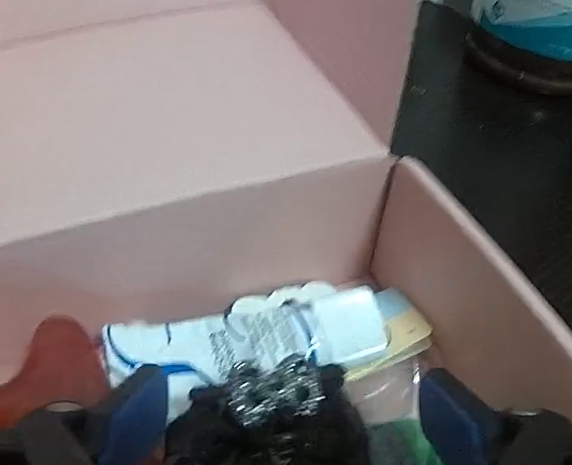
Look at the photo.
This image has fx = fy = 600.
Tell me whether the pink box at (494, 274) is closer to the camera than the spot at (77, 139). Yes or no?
Yes.
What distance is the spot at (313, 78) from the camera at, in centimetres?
Close to 22.7 cm.
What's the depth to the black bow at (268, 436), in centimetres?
It's roughly 14.4 cm from the lens.
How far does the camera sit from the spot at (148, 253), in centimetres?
The spot at (148, 253) sits about 18.5 cm away.
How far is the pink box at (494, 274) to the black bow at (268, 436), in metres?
approx 0.079 m
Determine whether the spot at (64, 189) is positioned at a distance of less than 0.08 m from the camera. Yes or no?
No.
